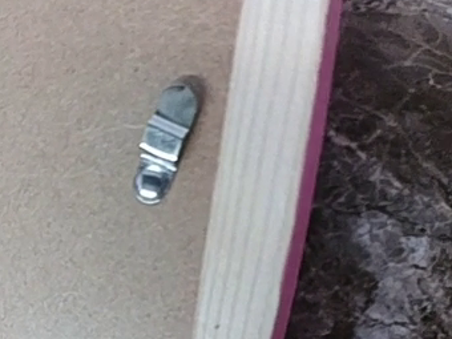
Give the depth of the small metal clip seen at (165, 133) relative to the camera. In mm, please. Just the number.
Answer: 92
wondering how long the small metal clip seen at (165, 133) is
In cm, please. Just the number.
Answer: 2.8
